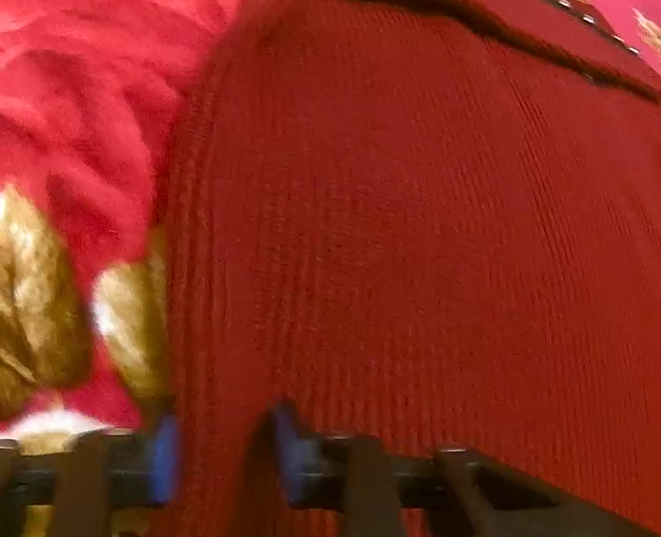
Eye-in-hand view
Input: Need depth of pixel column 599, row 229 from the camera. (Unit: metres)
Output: roughly 0.277 metres
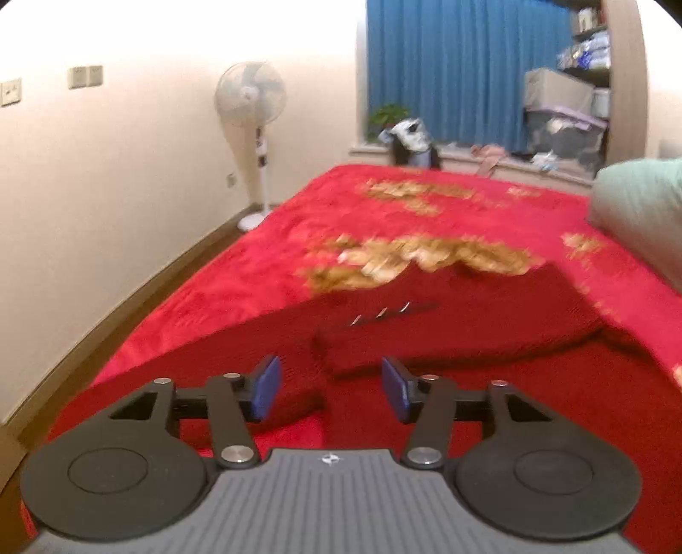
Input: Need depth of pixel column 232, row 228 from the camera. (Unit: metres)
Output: roughly 2.055 metres
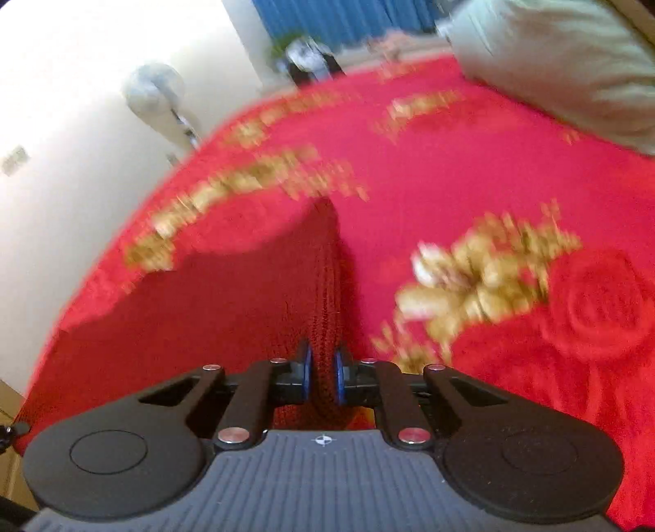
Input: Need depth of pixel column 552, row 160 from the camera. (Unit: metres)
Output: roughly 0.356 metres
